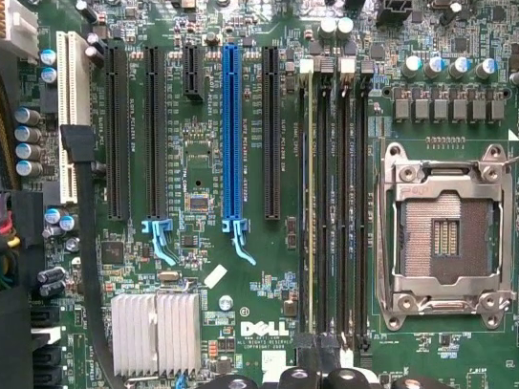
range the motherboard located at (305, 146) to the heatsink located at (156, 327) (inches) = 4.9
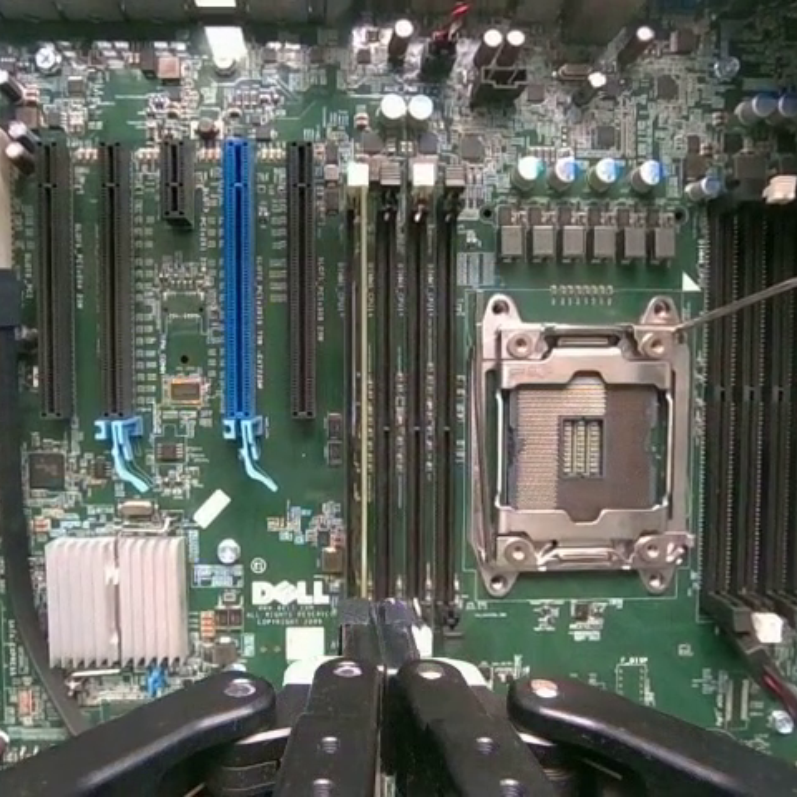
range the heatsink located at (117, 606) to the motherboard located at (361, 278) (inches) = 5.3
